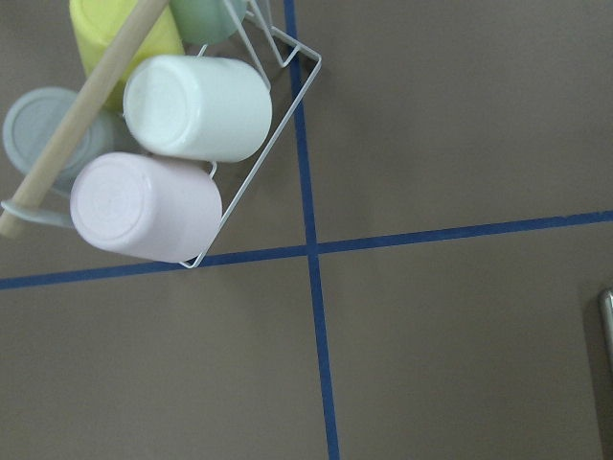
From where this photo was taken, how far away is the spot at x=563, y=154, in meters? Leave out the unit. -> 0.412
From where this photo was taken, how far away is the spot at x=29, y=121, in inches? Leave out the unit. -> 10.7
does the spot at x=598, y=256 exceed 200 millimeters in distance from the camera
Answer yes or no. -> yes
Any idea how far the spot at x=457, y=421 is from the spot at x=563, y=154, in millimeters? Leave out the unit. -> 263
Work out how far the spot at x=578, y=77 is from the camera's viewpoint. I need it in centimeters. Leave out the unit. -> 41.5
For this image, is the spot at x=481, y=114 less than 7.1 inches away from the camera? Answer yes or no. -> no
